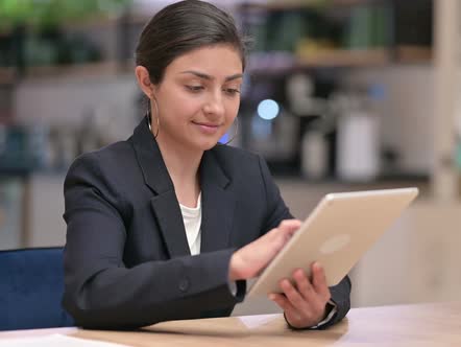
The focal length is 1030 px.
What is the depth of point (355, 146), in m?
4.879
